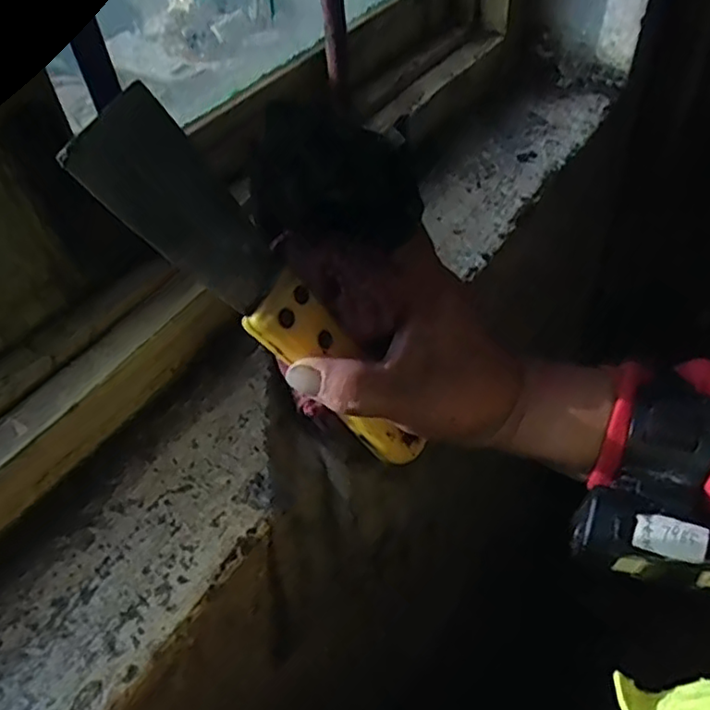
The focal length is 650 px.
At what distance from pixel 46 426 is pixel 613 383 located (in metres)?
0.26

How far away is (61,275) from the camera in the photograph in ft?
1.10

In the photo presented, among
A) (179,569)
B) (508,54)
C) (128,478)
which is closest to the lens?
(179,569)

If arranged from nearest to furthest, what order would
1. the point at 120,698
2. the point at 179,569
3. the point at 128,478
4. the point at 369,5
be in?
the point at 120,698, the point at 179,569, the point at 128,478, the point at 369,5

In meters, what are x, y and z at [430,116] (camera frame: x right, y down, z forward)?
(0.054, -0.173, 0.471)

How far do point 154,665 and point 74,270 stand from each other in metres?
0.20

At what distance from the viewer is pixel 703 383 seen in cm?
30.2

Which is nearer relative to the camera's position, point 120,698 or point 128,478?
point 120,698

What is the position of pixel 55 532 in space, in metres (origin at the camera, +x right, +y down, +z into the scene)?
(-0.138, 0.082, 0.300)

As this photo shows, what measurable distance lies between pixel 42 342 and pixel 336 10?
0.26 m

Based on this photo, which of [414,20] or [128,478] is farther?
[414,20]

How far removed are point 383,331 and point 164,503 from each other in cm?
13.2

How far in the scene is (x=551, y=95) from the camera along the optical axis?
541 millimetres

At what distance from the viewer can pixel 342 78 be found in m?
0.43

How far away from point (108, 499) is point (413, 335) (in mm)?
164

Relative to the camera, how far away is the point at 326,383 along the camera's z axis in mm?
279

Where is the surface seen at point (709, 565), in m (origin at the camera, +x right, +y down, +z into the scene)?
(0.153, 0.091, 0.282)

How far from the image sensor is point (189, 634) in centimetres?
27.5

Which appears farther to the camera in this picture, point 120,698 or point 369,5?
point 369,5

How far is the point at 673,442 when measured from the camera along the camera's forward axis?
11.52 inches

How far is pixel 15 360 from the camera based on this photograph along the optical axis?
31.5 cm

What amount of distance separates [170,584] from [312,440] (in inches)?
3.52

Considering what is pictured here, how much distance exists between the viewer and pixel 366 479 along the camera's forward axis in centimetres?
32.7
